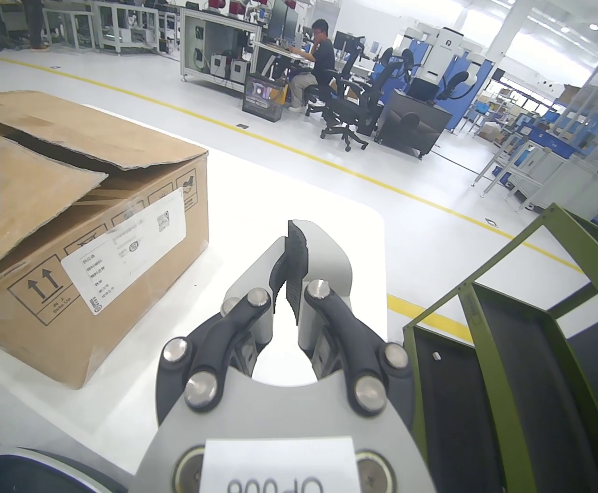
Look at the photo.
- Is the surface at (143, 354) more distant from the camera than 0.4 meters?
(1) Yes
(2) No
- 2
